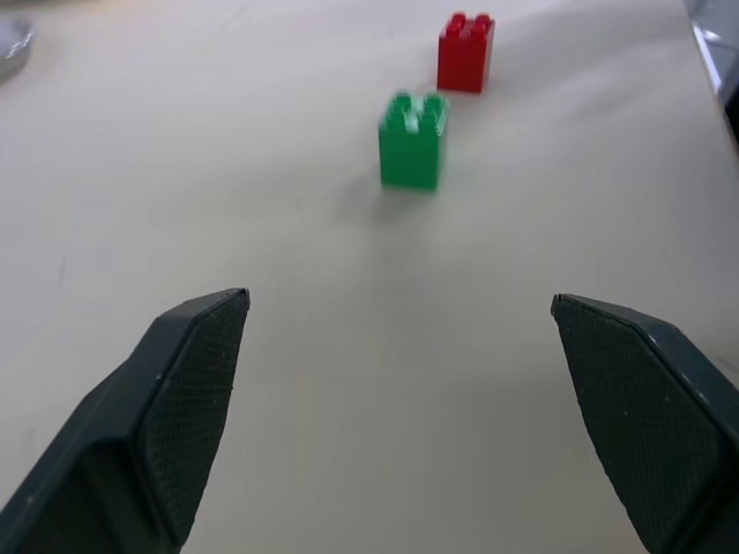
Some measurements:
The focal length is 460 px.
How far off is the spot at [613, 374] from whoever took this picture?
0.078 metres
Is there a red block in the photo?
Yes, there is a red block in view.
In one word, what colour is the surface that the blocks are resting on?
White
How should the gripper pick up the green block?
Close the jaws gently on two opposite sides of the block and lift it straight up.
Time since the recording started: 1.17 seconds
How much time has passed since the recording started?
1.17 seconds have passed since the recording started.
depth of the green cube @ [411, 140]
0.233 metres
